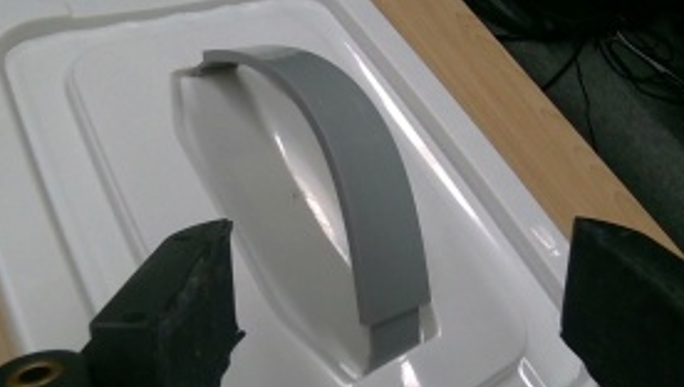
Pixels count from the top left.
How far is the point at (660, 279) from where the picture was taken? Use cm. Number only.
7.2

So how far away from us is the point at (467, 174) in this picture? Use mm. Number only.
220

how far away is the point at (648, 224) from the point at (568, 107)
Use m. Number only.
1.250

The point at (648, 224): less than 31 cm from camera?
no

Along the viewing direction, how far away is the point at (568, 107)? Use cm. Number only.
155.0

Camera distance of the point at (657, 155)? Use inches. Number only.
60.3

